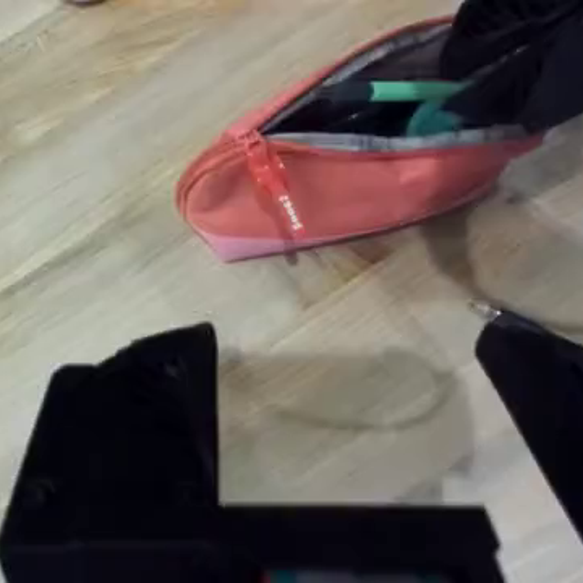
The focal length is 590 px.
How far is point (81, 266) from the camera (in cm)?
44.3
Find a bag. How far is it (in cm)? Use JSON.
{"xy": [310, 178], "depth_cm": 35.7}
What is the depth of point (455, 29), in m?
0.304
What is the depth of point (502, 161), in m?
0.344
